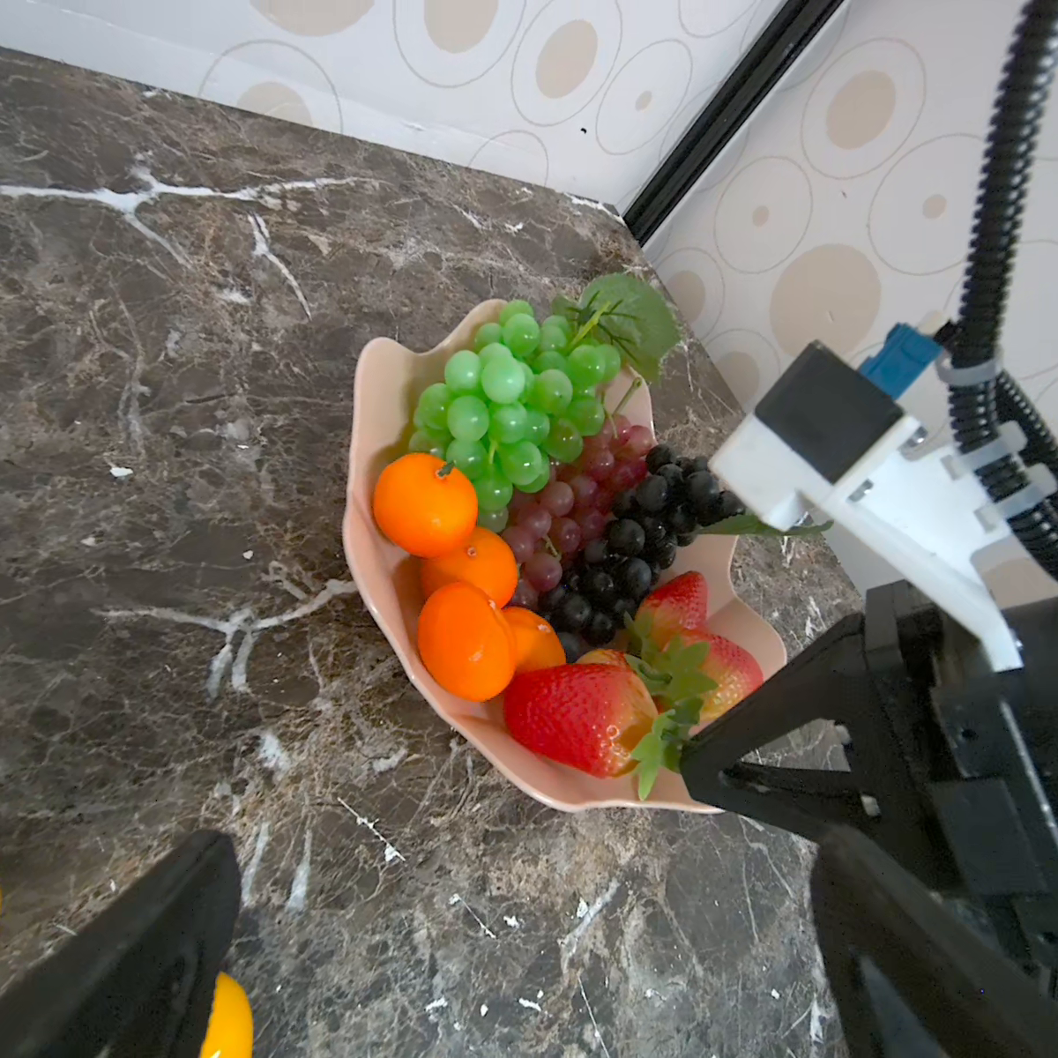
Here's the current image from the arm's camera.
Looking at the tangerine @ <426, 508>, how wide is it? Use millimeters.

About 42 mm

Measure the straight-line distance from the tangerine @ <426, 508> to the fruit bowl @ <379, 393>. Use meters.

About 0.058 m

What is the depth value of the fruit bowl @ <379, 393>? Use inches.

About 10.1 in

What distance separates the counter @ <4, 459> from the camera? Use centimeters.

About 21.8 cm

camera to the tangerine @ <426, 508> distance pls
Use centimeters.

About 23.2 cm

